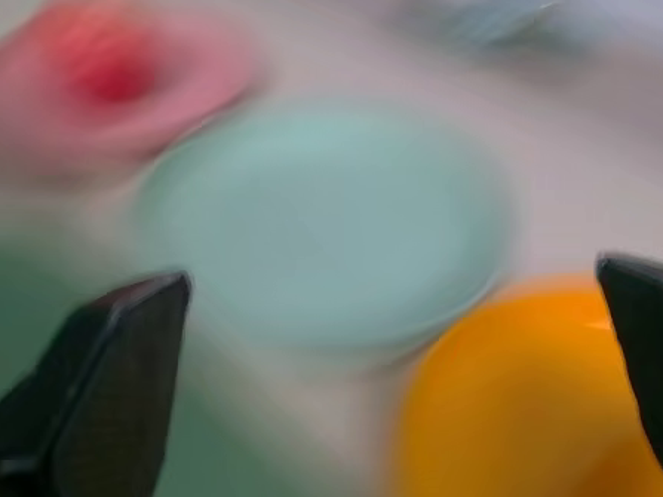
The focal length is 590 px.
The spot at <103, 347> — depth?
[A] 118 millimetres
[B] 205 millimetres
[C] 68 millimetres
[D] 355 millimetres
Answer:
C
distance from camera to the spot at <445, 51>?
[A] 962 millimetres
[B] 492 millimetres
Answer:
B
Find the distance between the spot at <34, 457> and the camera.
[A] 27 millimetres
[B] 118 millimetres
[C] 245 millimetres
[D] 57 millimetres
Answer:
D
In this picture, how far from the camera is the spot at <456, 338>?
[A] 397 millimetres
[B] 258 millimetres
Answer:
B
